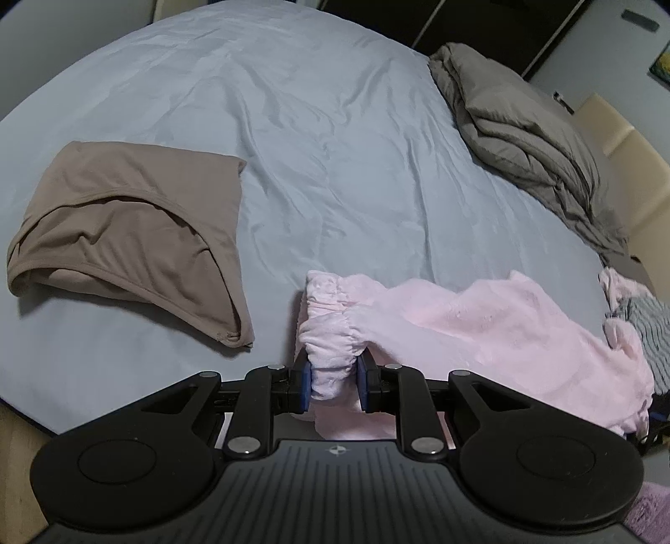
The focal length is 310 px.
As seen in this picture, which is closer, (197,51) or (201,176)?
(201,176)

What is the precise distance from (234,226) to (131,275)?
9.6 centimetres

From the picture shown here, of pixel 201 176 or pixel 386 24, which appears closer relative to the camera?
pixel 201 176

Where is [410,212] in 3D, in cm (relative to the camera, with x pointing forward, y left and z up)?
(40.9, -10.0, 9.2)

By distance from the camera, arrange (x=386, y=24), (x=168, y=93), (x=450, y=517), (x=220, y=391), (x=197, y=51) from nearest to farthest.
(x=450, y=517) → (x=220, y=391) → (x=168, y=93) → (x=197, y=51) → (x=386, y=24)

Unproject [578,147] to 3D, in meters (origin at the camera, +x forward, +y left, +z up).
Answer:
(0.713, -0.780, 0.431)

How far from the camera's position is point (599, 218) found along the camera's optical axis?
2.679ft

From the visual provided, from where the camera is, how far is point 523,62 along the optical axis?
1715 mm

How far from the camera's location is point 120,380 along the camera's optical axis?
0.185 metres

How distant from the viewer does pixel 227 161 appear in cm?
27.6

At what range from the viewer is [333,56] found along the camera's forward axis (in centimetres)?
66.5

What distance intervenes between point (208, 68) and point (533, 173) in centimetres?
78.2

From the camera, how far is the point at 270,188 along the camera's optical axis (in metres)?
0.327

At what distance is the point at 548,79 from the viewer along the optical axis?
1.631 m

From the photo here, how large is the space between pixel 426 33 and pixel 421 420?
2584 mm

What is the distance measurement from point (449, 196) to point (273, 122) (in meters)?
0.300

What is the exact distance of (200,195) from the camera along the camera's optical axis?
0.246 meters

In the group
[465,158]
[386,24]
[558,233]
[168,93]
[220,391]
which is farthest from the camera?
[386,24]

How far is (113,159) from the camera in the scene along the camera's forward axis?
222 millimetres

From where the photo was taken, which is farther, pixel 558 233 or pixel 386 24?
pixel 386 24

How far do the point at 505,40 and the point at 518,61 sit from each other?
21.4cm

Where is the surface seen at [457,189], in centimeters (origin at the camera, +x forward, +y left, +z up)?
(51.0, -21.5, 16.2)

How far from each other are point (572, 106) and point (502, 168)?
1662 mm
